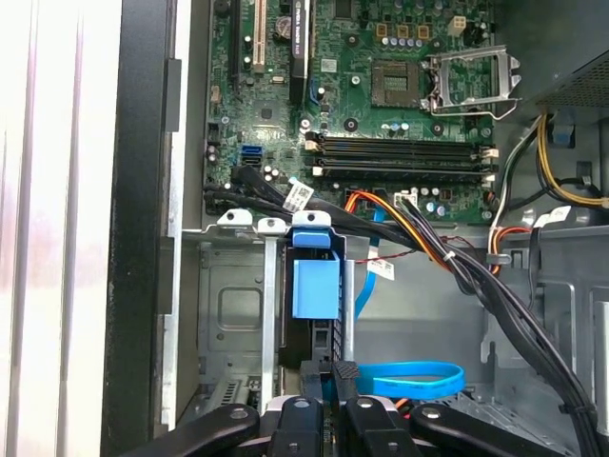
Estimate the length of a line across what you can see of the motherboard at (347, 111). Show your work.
True size ≈ 22.9 cm
Edge pixels: (208, 111), (481, 111)
Size in the image = 481 - 208 = 273 px
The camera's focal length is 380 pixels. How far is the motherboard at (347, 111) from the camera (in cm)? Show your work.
Distance from the camera = focal length × true size / size in the image = 380 × 22.9 / 273 = 31.9 cm
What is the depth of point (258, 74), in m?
0.32
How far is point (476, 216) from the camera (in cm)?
32.1
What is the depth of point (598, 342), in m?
0.17
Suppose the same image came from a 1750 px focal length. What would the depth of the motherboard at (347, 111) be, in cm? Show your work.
Distance from the camera = focal length × true size / size in the image = 1750 × 22.9 / 273 = 146.8 cm
